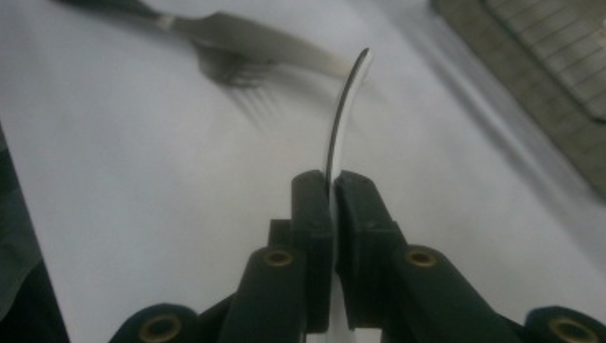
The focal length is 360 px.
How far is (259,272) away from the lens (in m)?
0.065

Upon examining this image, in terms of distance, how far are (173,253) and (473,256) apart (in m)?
0.146

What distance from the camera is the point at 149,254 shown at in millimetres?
180

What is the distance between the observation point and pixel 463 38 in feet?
0.656

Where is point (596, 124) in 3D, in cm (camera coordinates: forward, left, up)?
(15.2, -12.4, 2.0)

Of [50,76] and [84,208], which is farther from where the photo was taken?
[50,76]

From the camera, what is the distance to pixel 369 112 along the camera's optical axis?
196 mm

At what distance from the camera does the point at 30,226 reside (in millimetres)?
255

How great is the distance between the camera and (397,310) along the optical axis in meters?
0.064

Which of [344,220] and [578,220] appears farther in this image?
[578,220]

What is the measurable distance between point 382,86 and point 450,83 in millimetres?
37

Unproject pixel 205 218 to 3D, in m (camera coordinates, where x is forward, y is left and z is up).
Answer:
(0.184, 0.051, -0.024)

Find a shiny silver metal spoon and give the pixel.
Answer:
(344, 111)

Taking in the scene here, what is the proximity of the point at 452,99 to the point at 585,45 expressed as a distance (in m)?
0.063

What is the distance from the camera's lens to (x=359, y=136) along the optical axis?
19.2 cm

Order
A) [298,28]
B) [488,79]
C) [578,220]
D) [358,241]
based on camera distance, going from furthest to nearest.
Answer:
[298,28] → [488,79] → [578,220] → [358,241]

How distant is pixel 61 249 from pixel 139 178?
5.3 centimetres

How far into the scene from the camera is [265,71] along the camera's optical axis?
209 mm
